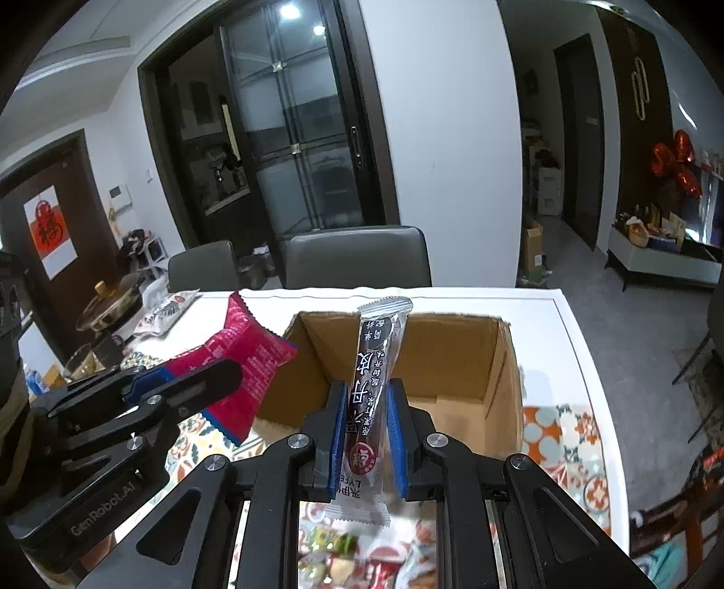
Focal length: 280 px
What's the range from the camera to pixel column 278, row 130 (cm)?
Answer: 120.2 cm
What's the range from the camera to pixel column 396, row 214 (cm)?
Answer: 126.7 cm
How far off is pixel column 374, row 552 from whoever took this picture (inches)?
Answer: 8.4 in
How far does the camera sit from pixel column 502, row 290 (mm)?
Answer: 537 mm
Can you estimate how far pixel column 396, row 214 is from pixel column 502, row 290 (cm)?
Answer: 85.2 cm
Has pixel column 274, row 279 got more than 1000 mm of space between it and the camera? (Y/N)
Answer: Y
